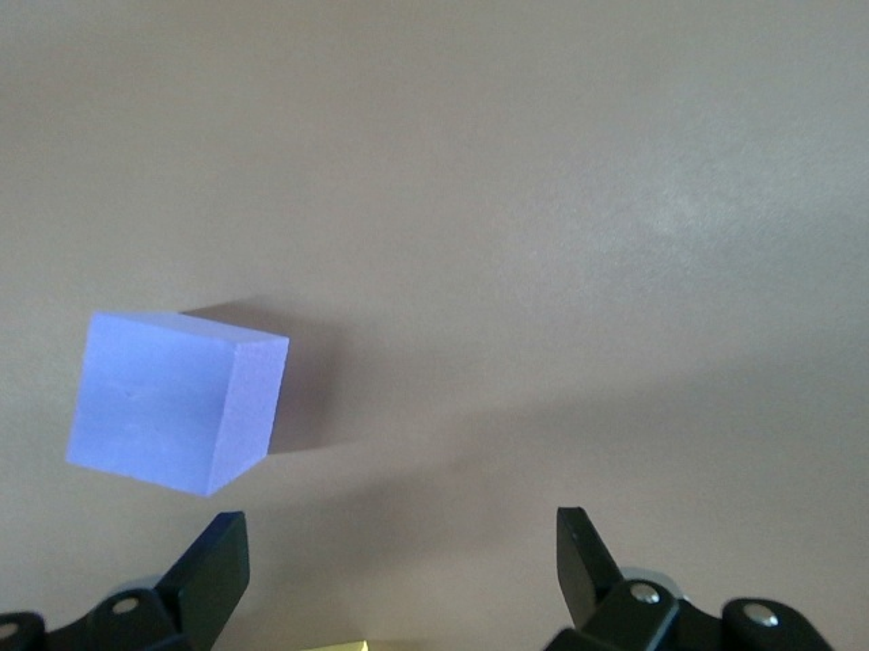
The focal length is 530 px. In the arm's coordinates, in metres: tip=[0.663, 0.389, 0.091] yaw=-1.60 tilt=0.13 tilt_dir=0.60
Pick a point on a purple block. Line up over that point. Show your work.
Purple block: at (179, 389)
Spot straight below the gripper: (427, 447)
Offset right in the picture: about -0.089 m
Offset up in the picture: about 0.036 m
Picture right, in the arm's axes = (cos(yaw), sin(yaw)) = (cos(-1.60), sin(-1.60)) = (-0.029, -1.000)
Picture up, in the arm's axes = (-sin(yaw), cos(yaw)) = (1.000, -0.029)
Move = offset right * picture right + offset up * picture up = -0.089 * (-0.029, -1.000) + 0.036 * (1.000, -0.029) = (0.039, 0.088) m
Goal = tip + move = (0.663, 0.389) + (0.039, 0.088) = (0.702, 0.477) m
Length of the move = sqrt(0.039^2 + 0.088^2) = 0.096 m
Lined up before the move (within 0.02 m)? 0.096 >= 0.02, so no
